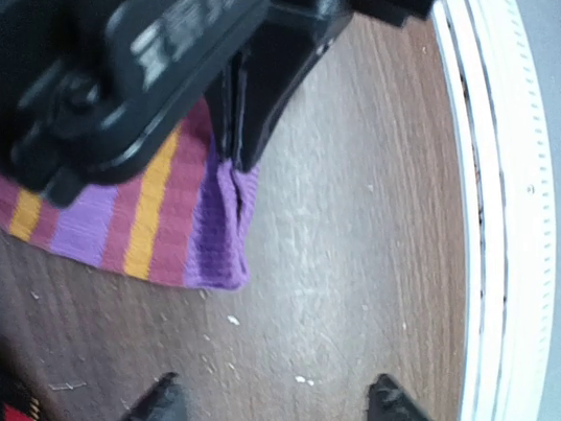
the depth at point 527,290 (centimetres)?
Approximately 23.6 centimeters
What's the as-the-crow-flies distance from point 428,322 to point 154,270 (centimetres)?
Approximately 16.4 centimeters
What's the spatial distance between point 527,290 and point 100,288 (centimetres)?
Approximately 30.0 centimeters
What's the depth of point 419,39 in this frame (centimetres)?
Approximately 20.1 centimeters
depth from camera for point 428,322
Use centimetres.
Approximately 20.0 centimeters
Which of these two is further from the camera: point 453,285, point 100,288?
Point 453,285
